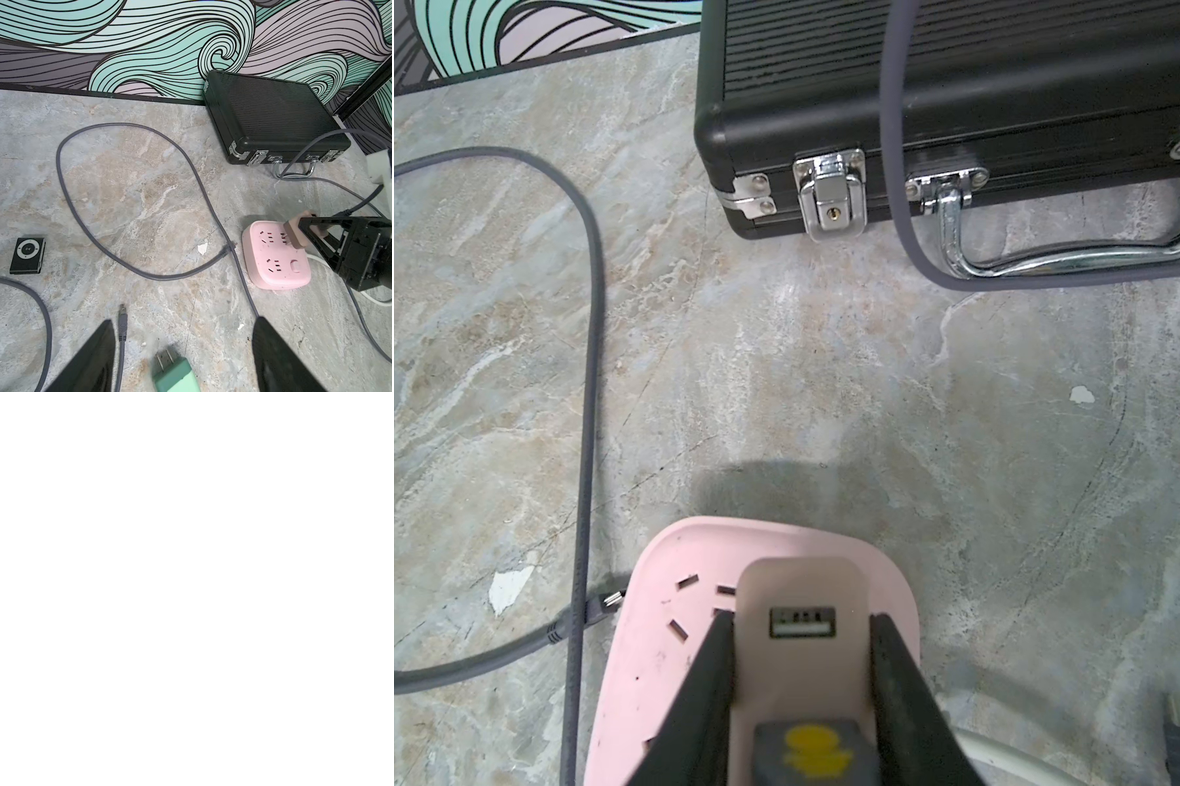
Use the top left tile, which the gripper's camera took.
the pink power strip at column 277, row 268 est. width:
3.7 in
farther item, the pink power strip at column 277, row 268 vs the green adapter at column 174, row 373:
the pink power strip
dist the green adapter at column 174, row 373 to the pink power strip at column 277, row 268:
7.5 in
